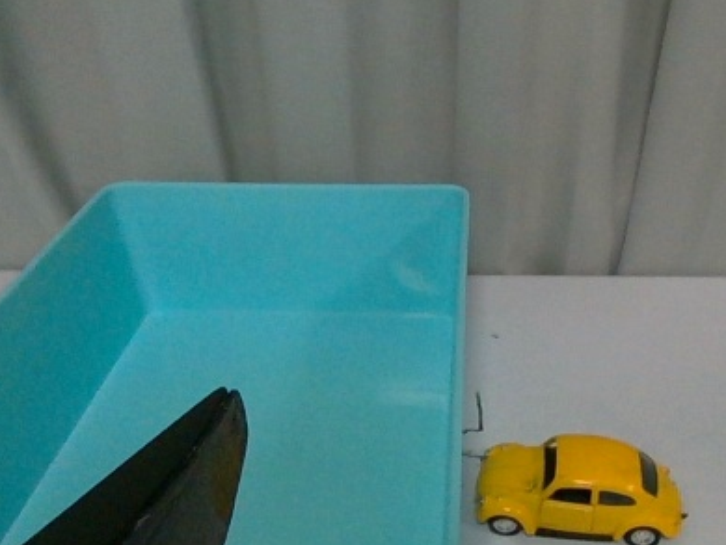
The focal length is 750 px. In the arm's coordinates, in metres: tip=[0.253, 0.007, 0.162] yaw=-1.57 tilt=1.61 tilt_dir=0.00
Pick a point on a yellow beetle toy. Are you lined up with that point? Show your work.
Yellow beetle toy: pixel (578, 490)
Spot straight below the gripper: below the image
Gap right in the image ≈ 0.052 m
Gap up in the image ≈ 0.185 m
Image right, in the arm's axes = (cos(yaw), sin(yaw)) = (cos(-1.57), sin(-1.57)) = (0.001, -1.000)
Image up, in the arm's axes = (-sin(yaw), cos(yaw)) = (1.000, 0.001)
Move = gap right · image right + gap up · image up = 0.052 · (0.001, -1.000) + 0.185 · (1.000, 0.001) = (0.185, -0.052) m
Target = tip + move = (0.253, 0.007) + (0.185, -0.052) = (0.438, -0.045) m
Length of the move = √(0.185² + (-0.052)²) = 0.192 m
Lined up (within 0.02 m)? 0.192 ≥ 0.02, so no
